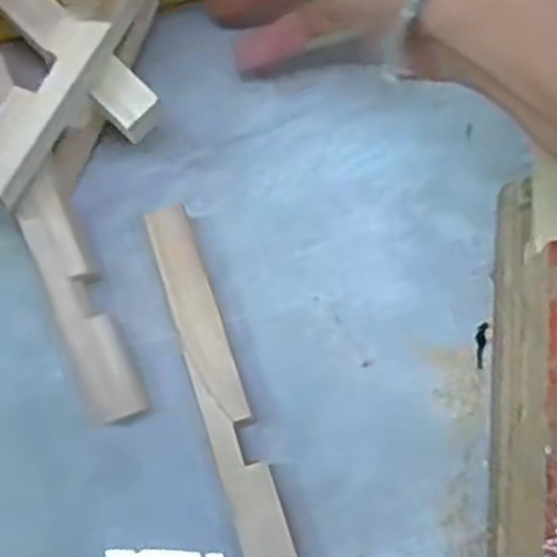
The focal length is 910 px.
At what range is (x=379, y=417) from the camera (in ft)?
1.216

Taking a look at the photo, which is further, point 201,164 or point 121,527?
point 201,164

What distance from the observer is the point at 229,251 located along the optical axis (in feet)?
1.273

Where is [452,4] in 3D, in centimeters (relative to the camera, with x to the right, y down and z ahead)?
(5.6, -8.8, 29.2)

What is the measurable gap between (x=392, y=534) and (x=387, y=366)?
0.219 feet

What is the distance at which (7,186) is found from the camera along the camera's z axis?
328 millimetres

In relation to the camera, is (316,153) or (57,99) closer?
(57,99)

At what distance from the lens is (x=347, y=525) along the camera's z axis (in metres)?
0.358

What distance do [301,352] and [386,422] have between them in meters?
0.045

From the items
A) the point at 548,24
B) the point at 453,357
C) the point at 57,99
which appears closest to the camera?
the point at 548,24

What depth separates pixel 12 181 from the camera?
329 millimetres

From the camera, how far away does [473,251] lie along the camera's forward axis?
391 mm

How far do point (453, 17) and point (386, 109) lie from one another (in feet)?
0.379

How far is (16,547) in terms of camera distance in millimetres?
345

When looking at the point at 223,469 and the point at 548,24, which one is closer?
the point at 548,24

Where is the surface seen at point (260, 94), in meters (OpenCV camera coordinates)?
(-0.008, -0.083, 0.411)

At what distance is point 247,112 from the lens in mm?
410

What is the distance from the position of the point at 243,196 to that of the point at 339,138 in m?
0.051

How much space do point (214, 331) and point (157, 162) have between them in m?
0.087

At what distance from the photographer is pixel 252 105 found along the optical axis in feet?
1.347

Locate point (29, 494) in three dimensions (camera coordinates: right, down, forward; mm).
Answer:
(-97, 84, 354)

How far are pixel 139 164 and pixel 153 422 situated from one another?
0.113 metres

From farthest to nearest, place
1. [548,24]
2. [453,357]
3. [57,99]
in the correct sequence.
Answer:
[453,357], [57,99], [548,24]
